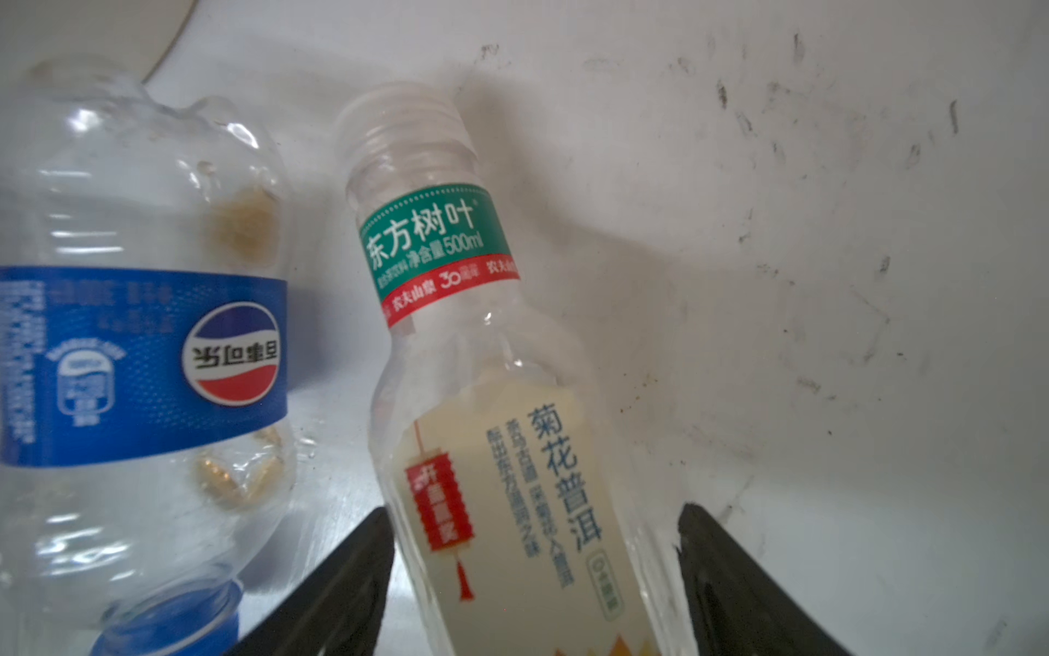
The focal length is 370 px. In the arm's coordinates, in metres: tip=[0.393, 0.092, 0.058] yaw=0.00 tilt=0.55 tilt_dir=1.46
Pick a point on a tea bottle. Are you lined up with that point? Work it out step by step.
Tea bottle: pixel (510, 454)
Where the gripper would land: (535, 531)
Error right in the image ≈ -0.007 m
Error up in the image ≈ 0.024 m
Image right, in the arm's axes = (cos(yaw), sin(yaw)) = (cos(0.00), sin(0.00)) = (1.000, 0.000)
Image up, in the arm's axes = (-sin(yaw), cos(yaw)) = (0.000, 1.000)
Move = error right × image right + error up × image up = -0.007 × (1.000, 0.000) + 0.024 × (0.000, 1.000) = (-0.007, 0.024) m
Target = tip + move = (0.393, 0.092) + (-0.007, 0.024) = (0.386, 0.116) m
Length of the move = √((-0.007)² + 0.024²) = 0.025 m
Lined up (within 0.02 m)? 0.025 ≥ 0.02, so no
